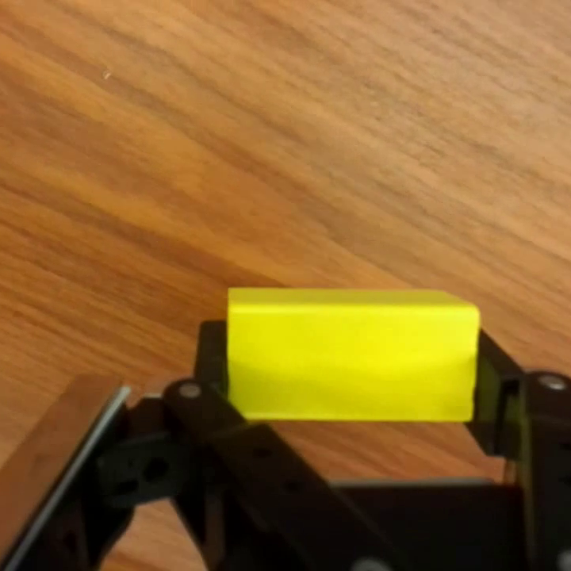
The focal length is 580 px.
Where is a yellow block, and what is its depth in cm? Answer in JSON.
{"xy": [340, 354], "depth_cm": 14.5}
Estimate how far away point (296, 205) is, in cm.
20.1
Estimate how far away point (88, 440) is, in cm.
10.3
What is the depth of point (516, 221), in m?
0.205
